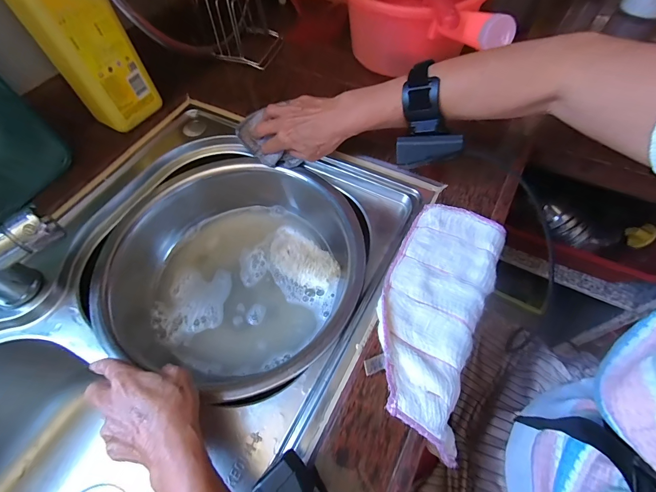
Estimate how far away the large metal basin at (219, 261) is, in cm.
43.0
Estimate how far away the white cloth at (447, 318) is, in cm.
32.2
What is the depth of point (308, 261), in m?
0.451
